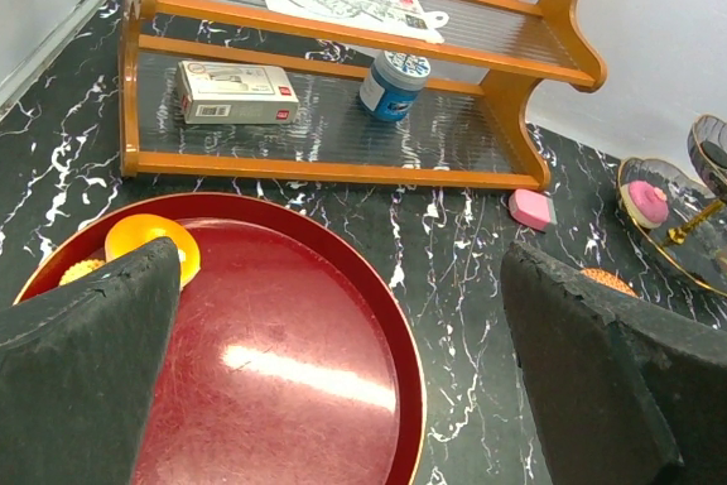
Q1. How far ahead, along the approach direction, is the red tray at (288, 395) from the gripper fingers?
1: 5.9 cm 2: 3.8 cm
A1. 1: 5.9 cm

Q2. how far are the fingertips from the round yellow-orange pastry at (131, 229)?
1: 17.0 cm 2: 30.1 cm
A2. 2: 30.1 cm

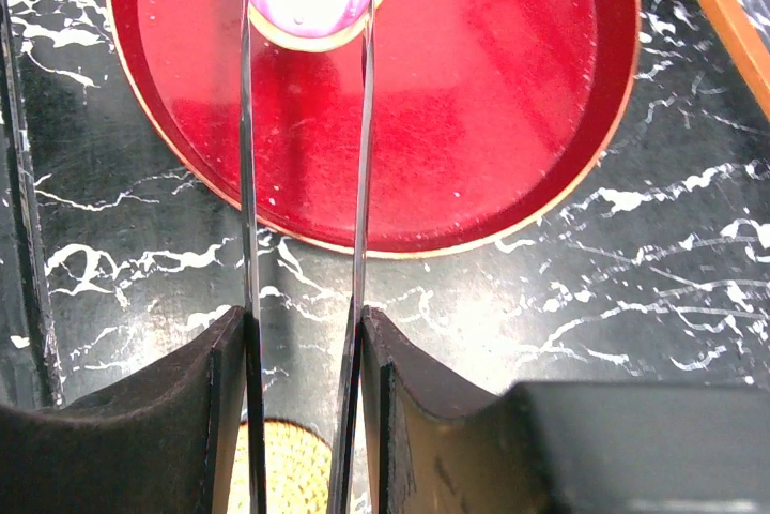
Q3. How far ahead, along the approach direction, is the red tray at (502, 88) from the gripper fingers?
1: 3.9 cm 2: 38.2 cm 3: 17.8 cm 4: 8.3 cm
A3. 3: 17.8 cm

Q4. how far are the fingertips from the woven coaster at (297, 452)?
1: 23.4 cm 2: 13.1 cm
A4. 2: 13.1 cm

